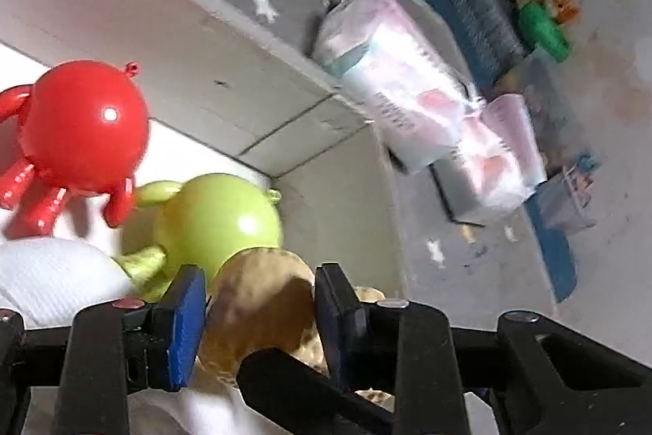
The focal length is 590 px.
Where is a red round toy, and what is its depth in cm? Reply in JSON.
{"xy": [83, 118], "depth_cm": 19.0}
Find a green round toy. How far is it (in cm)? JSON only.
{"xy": [211, 218], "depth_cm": 21.2}
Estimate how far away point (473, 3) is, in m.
2.230
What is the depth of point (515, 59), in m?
2.035
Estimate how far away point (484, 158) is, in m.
0.491
